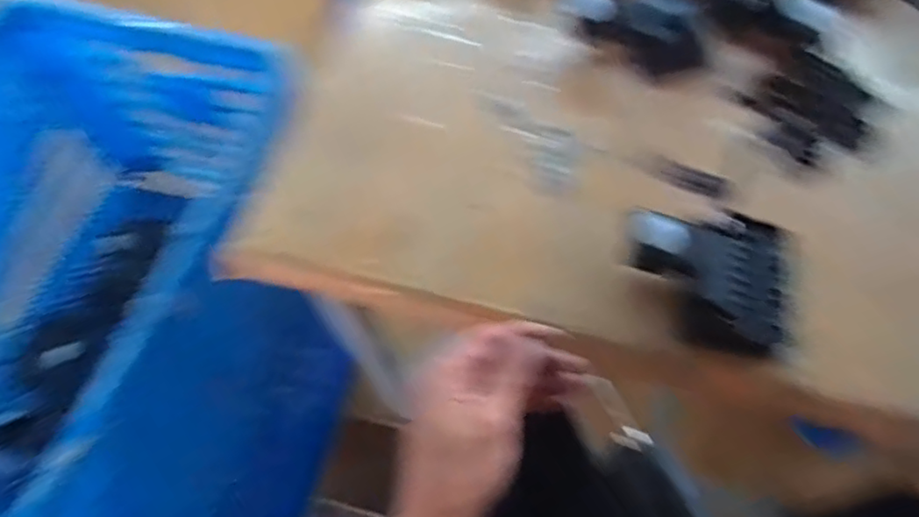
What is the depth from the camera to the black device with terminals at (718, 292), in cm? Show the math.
Edge pixels: (629, 263), (785, 264)
Actual size across the view ≈ 11.5 cm
Size in the image = sqrt((785 - 629)^2 + (264 - 263)^2) = 156 px
Focal length ≈ 630 px
Distance = focal length * actual size / size in the image = 630 * 11.5 / 156 = 46.4 cm
